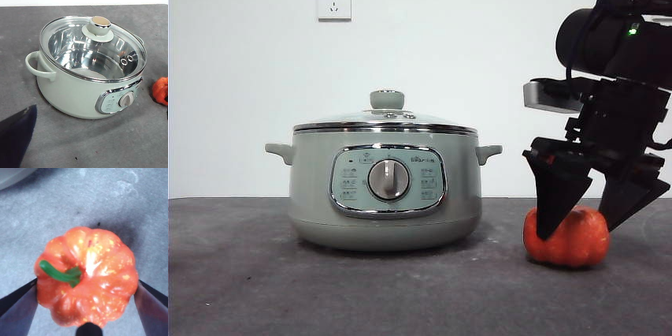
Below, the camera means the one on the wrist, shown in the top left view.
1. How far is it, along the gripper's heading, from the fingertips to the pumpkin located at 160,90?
34.7 centimeters
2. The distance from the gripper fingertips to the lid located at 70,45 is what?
38.9 centimeters
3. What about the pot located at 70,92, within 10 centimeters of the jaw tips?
nope
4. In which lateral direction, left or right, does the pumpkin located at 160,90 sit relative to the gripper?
right
